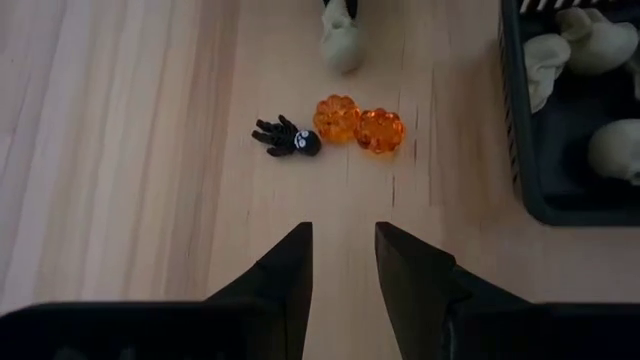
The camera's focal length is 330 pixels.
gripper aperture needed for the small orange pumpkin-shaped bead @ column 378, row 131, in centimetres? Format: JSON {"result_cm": 2.1}
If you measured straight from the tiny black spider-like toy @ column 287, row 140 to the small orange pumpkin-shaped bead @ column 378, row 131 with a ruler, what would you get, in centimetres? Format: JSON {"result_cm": 4.4}
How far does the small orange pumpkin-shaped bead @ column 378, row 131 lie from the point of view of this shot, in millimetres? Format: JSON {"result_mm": 148}
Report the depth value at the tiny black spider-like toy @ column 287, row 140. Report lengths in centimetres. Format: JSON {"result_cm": 15.9}
